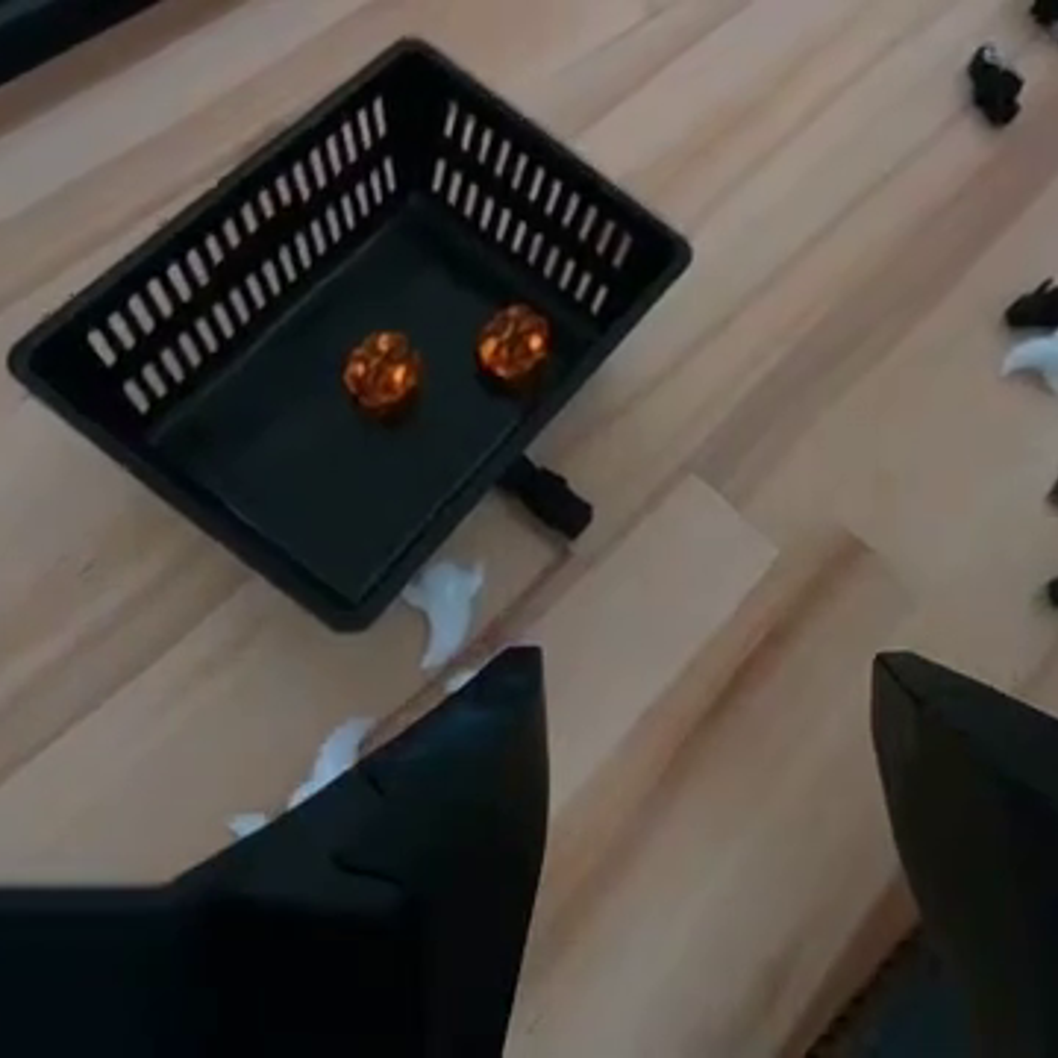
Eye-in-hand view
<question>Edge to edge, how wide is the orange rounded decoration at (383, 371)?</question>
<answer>roughly 2.4 cm</answer>
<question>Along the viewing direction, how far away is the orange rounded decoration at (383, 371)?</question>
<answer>roughly 29.7 cm</answer>
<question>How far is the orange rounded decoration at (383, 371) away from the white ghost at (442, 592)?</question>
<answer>roughly 7.2 cm</answer>
